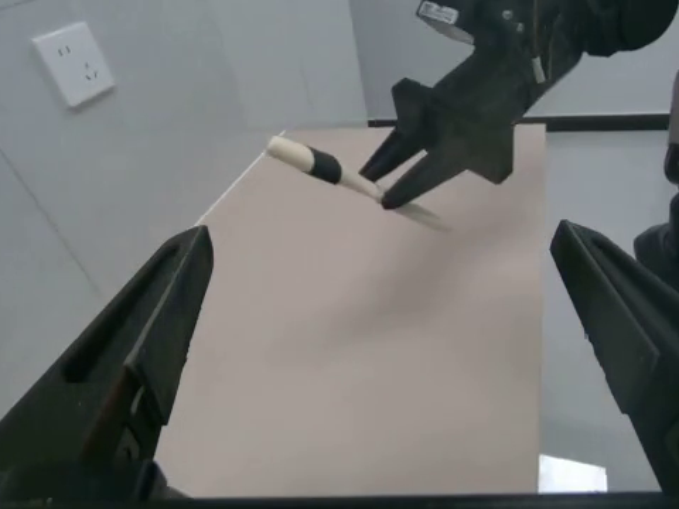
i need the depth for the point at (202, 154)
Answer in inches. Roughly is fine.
Its depth is about 36 in.
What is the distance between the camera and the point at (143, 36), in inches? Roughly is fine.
The point at (143, 36) sits about 29 in away.
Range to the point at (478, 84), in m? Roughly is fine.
Estimated at 0.35 m.
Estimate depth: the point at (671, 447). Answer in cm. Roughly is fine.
About 8 cm.
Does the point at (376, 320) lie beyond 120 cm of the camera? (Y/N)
N
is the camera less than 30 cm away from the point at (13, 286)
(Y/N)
N
